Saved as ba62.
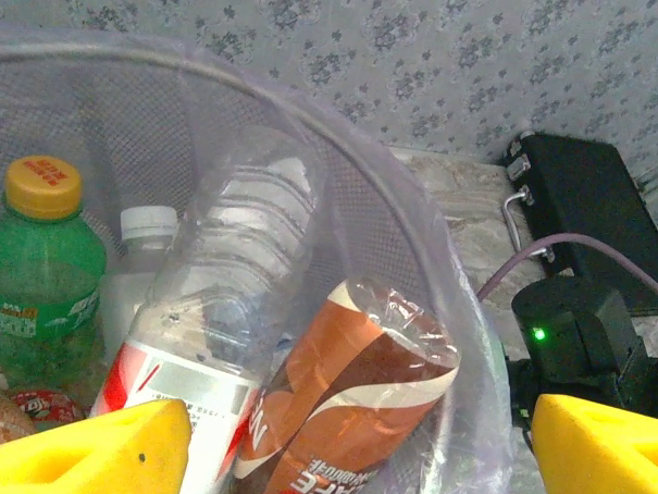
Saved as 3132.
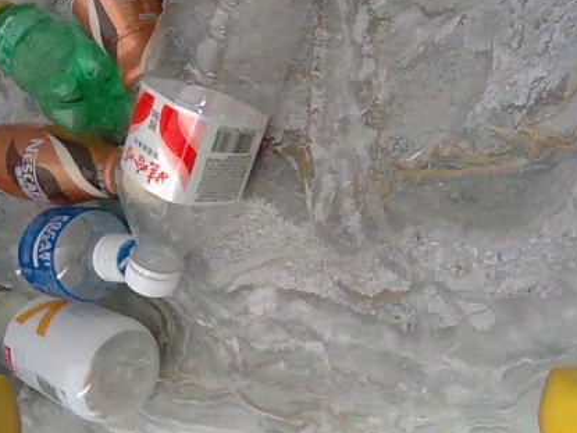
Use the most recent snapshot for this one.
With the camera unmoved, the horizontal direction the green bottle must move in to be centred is right.
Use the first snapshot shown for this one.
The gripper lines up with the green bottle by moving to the left.
